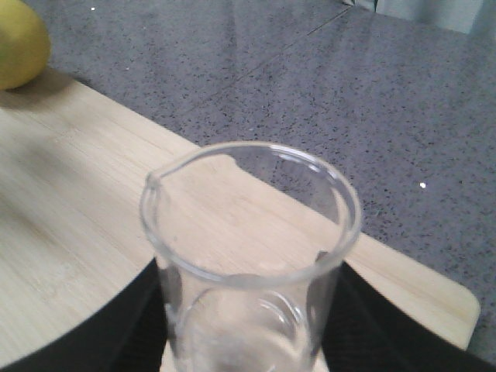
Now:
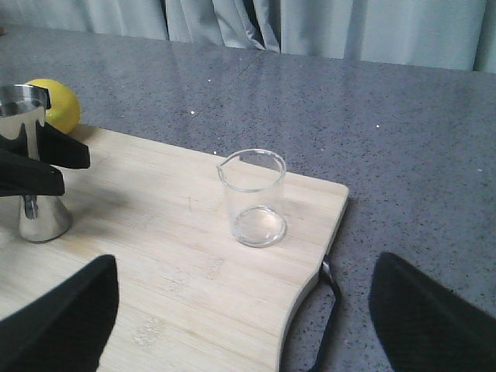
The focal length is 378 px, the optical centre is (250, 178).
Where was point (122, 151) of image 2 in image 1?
[91, 126]
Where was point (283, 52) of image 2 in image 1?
[378, 11]
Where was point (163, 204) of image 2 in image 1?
[109, 247]
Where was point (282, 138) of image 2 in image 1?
[354, 149]
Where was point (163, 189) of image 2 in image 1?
[121, 213]
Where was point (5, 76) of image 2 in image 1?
out of view
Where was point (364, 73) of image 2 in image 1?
out of view
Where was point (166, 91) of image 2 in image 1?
[199, 42]
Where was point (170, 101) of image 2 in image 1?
[200, 58]
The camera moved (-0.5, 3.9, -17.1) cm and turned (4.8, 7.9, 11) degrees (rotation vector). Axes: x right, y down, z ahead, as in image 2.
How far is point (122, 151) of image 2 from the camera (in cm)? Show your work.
Same point in image 1: (91, 126)
Lens distortion: small
Without the rotation = (91, 126) rotated by (-4.8, -7.9, -11) degrees = (22, 194)
Disparity in x = 22 − 122 = -100 px
Pixels from centre = 22 − 250 = -228 px
Depth = (focal length × move right − pixels from centre × move ahead) ÷ disparity = (378 × (-0.5) − (-228) × (-17.1)) ÷ (-100) = (-189 − 3898.8) ÷ (-100) = -4087.8 ÷ (-100) = 40.9 cm
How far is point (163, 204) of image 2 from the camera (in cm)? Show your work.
Same point in image 1: (109, 247)
Lens distortion: small
Without the rotation = (109, 247) rotated by (-4.8, -7.9, -11) degrees = (63, 319)
Disparity in y = 319 − 204 = 115 px
Pixels from centre = 319 − 178 = 141 px
Depth = (focal length × move down − pixels from centre × move ahead) ÷ disparity = (378 × 3.9 − 141 × (-17.1)) ÷ 115 = (1474.2 − (-2411.1)) ÷ 115 = 3885.3 ÷ 115 = 33.8 cm
